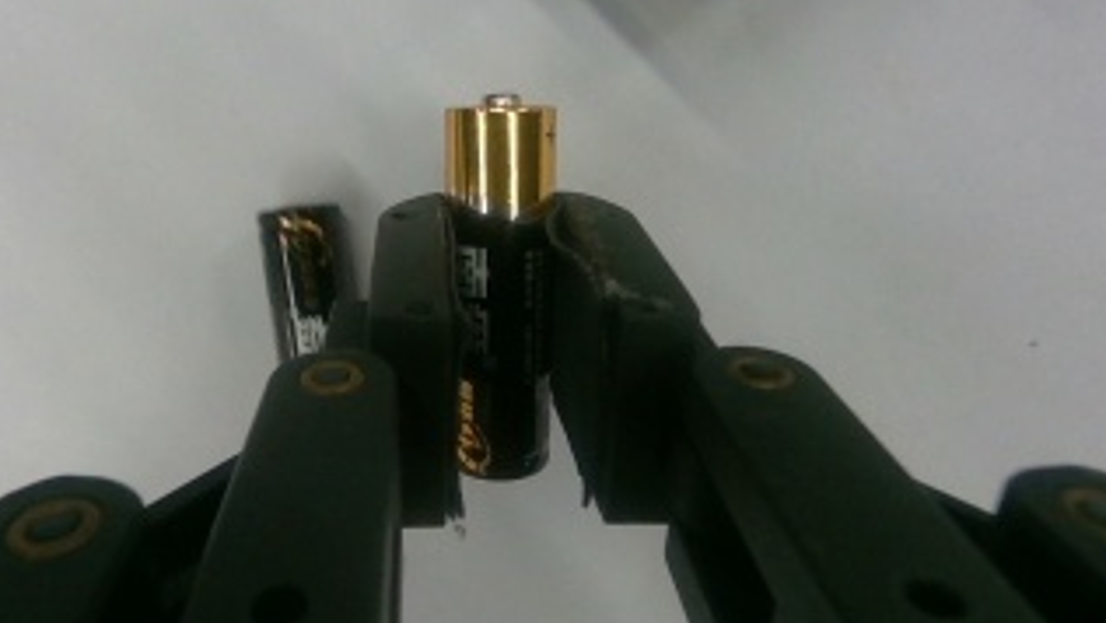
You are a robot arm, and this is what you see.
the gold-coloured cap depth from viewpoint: 9.4 cm.
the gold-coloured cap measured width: 1.4 cm.
